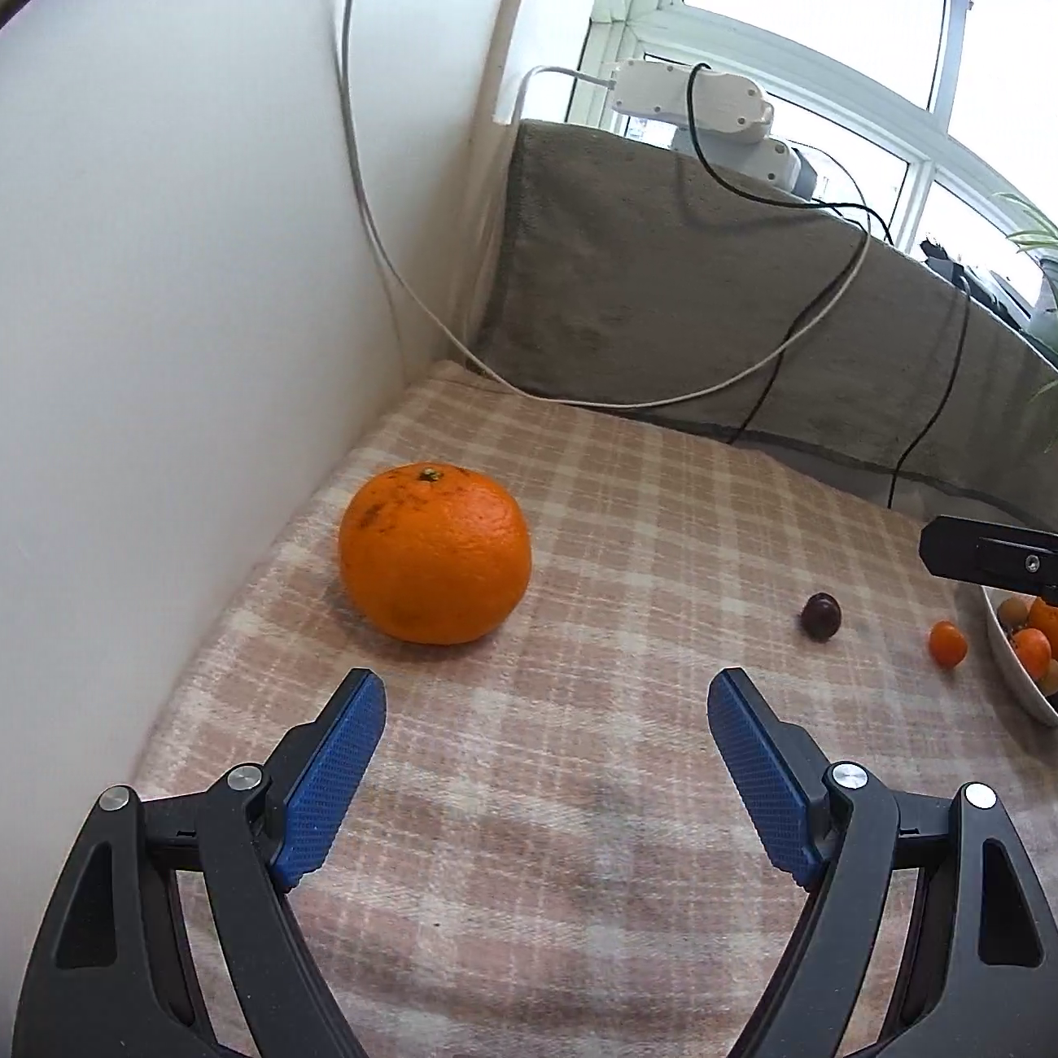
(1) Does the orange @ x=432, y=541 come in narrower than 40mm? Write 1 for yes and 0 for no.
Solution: 0
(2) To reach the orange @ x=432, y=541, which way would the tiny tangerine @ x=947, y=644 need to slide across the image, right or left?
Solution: Left
